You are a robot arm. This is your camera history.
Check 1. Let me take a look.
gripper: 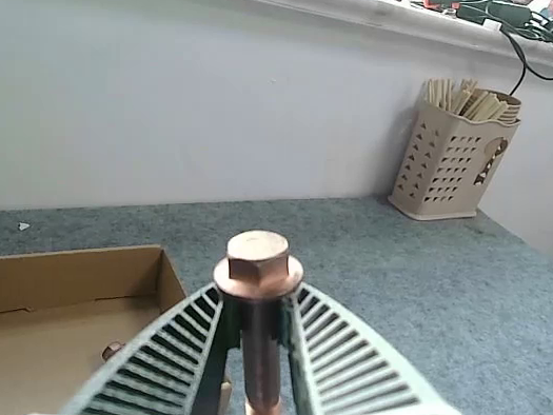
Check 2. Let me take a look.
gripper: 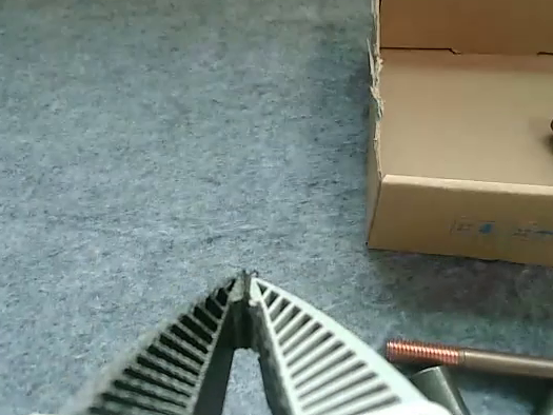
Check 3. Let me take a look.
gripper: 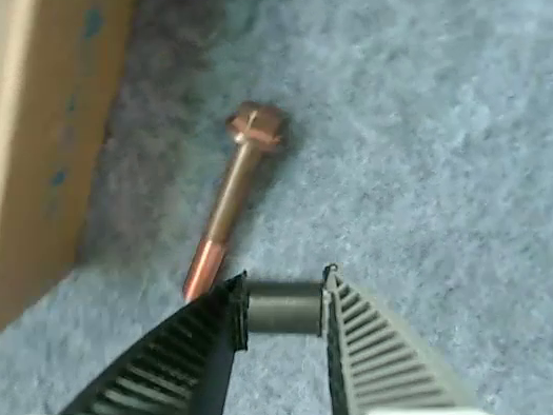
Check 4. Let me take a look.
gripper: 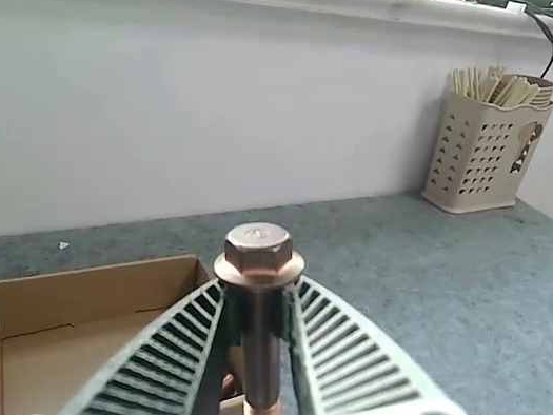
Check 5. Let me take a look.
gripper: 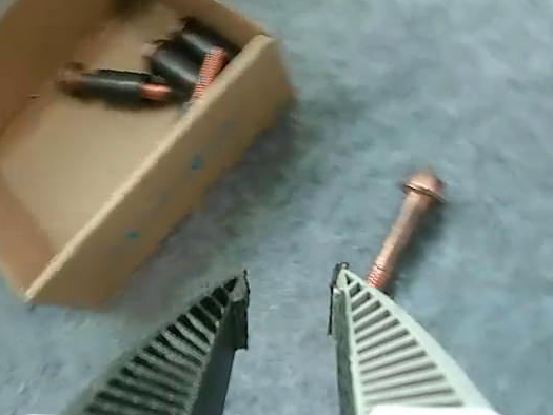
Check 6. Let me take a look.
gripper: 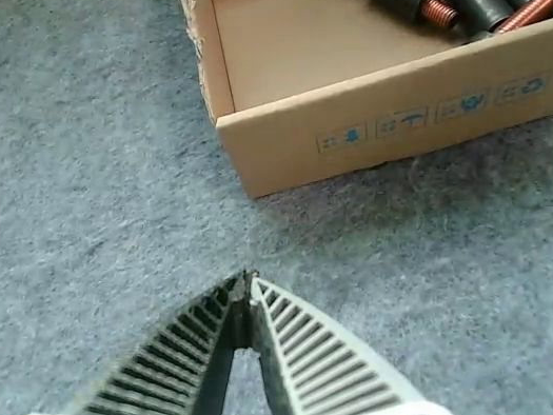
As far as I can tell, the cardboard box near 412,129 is 18.1 cm from the camera.
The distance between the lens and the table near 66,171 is 23.3 cm.
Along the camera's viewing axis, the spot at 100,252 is 20.7 cm out.
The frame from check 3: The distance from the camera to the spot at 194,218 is 16.8 cm.
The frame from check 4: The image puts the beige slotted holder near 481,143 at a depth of 60.9 cm.
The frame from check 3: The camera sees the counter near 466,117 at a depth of 14.5 cm.
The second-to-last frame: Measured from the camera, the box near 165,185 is 21.7 cm away.
